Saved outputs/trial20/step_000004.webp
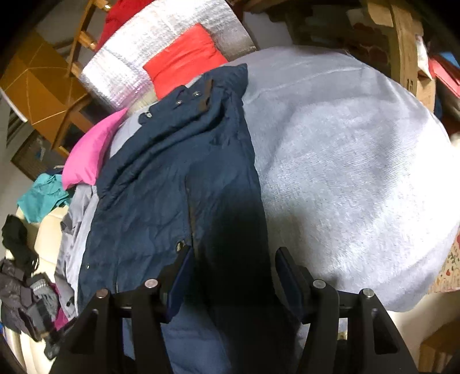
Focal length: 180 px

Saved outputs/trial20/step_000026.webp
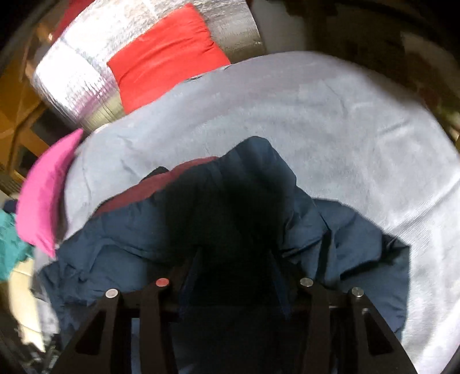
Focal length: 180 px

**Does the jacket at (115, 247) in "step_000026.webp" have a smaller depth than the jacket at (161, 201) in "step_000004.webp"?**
yes

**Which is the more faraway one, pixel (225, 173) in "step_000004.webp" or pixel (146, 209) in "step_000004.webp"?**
pixel (146, 209) in "step_000004.webp"

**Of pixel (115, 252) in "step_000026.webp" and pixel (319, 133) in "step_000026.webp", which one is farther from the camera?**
pixel (319, 133) in "step_000026.webp"

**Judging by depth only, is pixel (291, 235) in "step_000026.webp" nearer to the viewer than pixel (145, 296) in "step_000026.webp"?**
no

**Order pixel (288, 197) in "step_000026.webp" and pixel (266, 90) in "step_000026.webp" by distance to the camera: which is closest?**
pixel (288, 197) in "step_000026.webp"

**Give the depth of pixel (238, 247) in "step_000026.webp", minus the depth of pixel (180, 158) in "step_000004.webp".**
-117 mm

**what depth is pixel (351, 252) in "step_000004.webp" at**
about 103 mm

